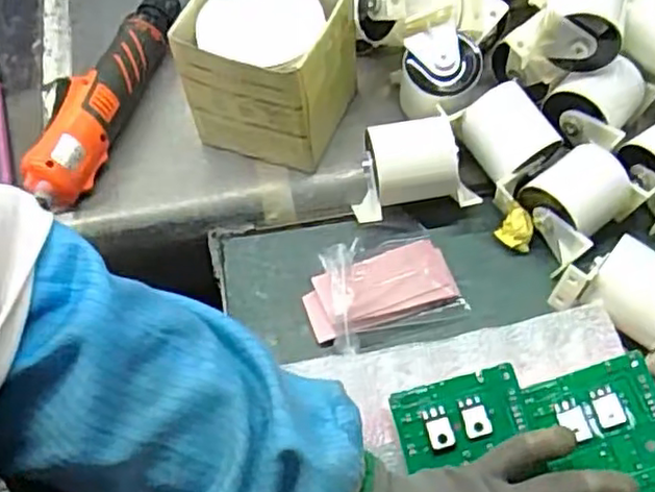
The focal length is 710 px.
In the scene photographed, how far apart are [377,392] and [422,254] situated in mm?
120

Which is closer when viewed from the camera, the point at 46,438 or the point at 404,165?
the point at 46,438

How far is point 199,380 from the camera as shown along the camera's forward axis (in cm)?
31.9

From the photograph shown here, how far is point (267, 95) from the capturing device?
0.50 m

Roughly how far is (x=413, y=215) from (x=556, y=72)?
0.535ft

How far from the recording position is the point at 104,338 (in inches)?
11.64

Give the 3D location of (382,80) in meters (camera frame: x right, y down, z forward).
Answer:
(0.048, -0.144, 0.616)

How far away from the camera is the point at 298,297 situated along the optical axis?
52.4 cm

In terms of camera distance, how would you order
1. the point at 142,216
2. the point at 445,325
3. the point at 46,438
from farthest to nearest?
the point at 142,216 → the point at 445,325 → the point at 46,438

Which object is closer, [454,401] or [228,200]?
[454,401]

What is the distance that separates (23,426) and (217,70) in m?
0.28

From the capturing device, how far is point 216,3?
1.760 feet

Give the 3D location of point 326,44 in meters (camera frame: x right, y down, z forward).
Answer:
(0.000, -0.143, 0.504)

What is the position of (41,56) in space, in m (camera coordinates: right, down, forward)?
(-0.250, -0.166, 0.644)

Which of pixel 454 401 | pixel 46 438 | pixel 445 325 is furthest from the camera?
pixel 445 325

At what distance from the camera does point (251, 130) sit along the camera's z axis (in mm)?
545

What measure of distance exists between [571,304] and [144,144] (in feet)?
1.17

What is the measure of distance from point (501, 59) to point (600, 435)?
0.33m

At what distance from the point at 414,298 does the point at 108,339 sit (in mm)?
269

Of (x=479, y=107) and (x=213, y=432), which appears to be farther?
(x=479, y=107)

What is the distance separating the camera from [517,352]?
1.579ft

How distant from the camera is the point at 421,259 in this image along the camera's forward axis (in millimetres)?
526

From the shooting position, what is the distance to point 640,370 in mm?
440
